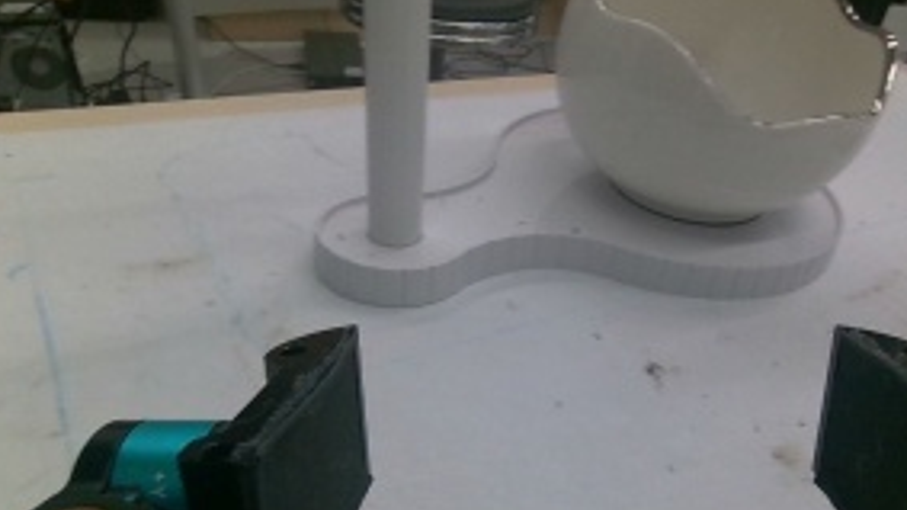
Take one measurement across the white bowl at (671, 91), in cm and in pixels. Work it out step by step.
True span ≈ 12.8 cm
Edge pixels: (562, 102), (882, 102)
Span in the image = 882 - 562 = 320 px
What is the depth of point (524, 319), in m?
0.251
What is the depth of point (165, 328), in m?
0.219
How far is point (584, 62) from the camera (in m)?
0.262
